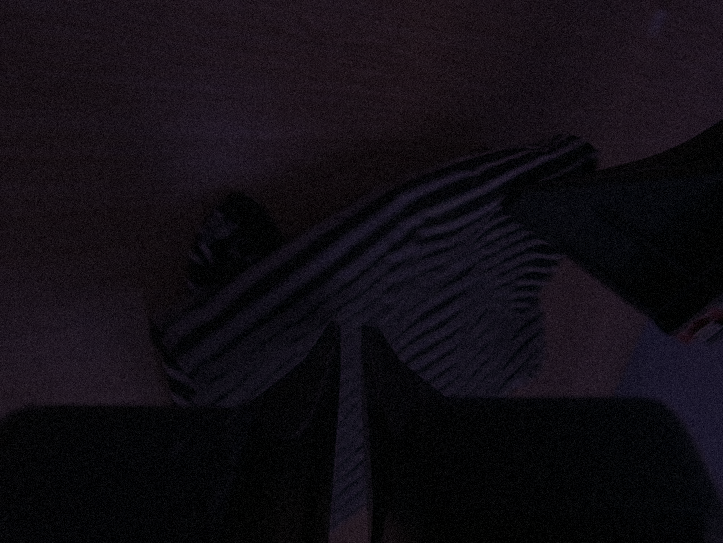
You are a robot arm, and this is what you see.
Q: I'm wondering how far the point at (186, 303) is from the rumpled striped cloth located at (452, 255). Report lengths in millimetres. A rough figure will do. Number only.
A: 113
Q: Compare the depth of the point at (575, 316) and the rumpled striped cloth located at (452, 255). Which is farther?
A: point at (575, 316)
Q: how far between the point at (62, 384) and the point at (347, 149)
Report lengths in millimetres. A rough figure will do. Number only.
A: 138
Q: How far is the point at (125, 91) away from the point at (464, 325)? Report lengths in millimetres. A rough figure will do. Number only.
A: 178
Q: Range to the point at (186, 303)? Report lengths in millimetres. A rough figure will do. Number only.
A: 156
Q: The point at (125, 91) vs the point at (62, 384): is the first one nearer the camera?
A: yes
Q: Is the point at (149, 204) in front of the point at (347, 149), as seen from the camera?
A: yes
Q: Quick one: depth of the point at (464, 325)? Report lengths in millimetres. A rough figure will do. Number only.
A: 231
